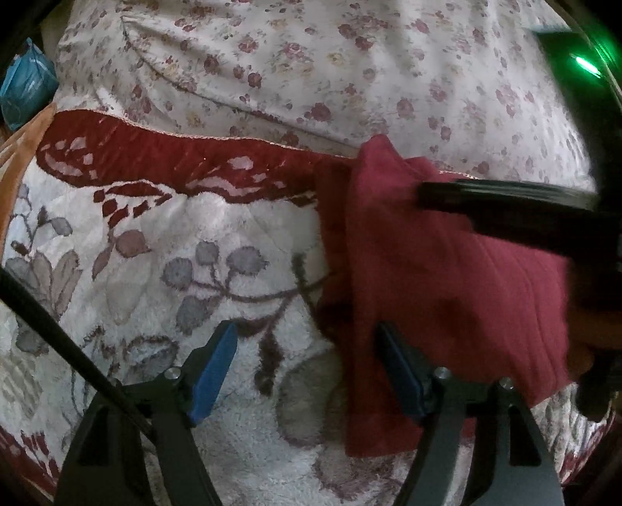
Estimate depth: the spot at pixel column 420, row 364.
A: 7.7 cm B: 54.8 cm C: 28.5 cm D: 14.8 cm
A

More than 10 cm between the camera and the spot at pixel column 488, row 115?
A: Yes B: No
A

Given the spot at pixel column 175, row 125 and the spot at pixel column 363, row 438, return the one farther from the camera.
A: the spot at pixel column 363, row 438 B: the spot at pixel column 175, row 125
B

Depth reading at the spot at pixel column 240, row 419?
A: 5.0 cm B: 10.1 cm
B

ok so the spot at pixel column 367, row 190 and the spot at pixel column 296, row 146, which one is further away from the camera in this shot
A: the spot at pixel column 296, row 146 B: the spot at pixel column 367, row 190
A

